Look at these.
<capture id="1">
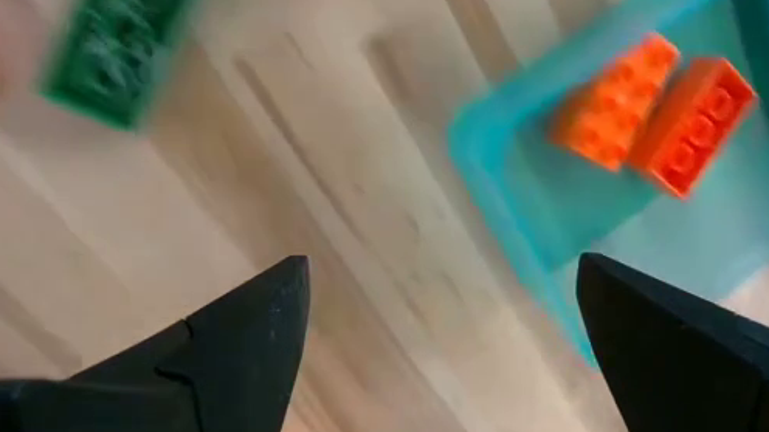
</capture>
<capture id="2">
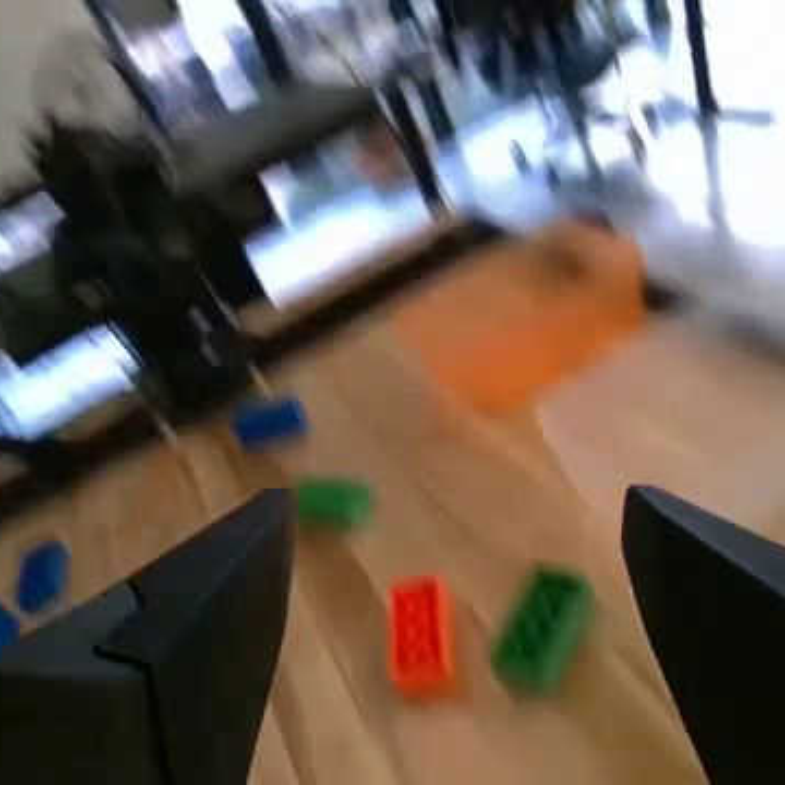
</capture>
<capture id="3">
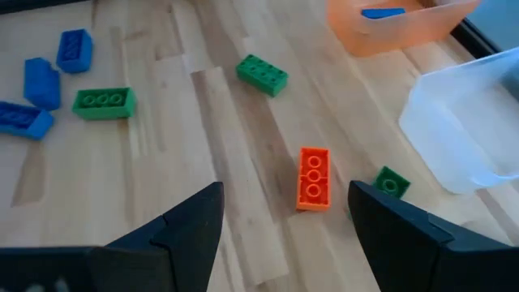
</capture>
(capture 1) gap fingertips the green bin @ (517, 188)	15.1 centimeters
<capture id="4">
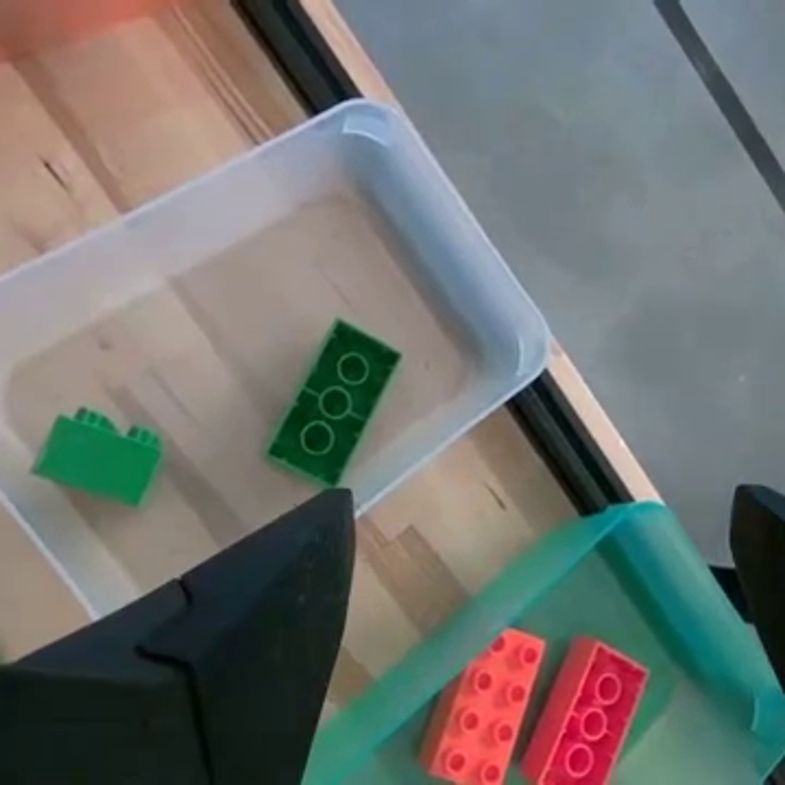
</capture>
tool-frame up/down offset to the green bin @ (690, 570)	12.0 centimeters down
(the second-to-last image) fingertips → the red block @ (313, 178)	17.3 centimeters
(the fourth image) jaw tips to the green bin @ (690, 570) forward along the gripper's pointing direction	15.9 centimeters
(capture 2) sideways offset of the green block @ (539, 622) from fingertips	6.5 centimeters to the right
